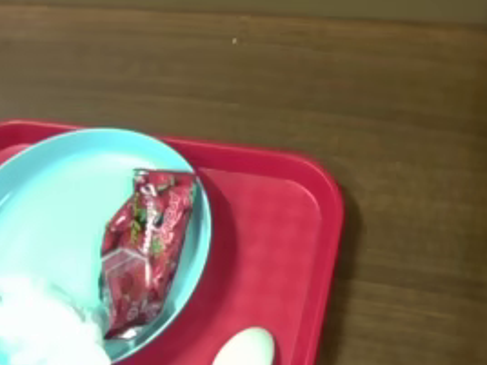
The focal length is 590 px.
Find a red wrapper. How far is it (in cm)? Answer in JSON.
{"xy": [144, 236], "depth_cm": 38.6}
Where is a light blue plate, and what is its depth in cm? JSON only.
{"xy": [35, 213], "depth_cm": 42.3}
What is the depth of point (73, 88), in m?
0.481
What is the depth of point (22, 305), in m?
0.377
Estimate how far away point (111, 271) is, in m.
0.377
